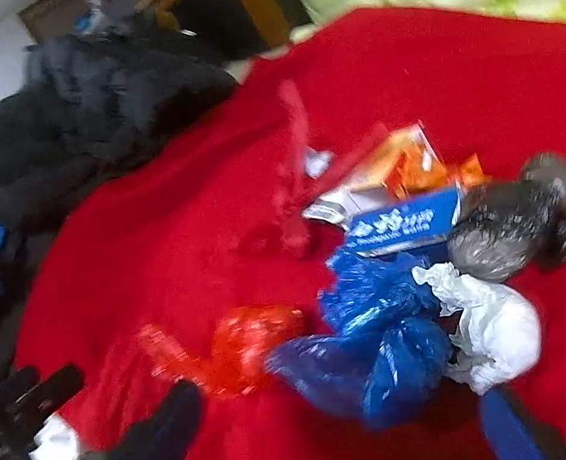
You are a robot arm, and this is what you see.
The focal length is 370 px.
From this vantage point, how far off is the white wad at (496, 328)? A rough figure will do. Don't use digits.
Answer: fifteen centimetres
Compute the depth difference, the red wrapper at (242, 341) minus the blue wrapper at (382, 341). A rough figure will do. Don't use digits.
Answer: six centimetres
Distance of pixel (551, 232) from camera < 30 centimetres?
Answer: yes
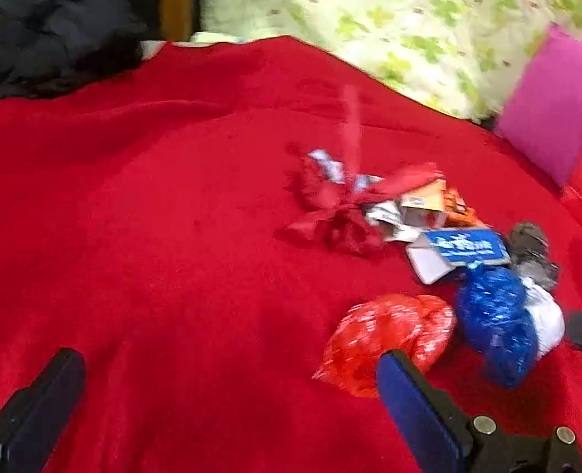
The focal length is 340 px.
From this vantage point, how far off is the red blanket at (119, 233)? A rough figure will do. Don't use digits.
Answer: twenty-eight centimetres
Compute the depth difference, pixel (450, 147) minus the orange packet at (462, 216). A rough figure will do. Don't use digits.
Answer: twenty-three centimetres
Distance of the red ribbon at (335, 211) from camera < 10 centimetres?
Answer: no
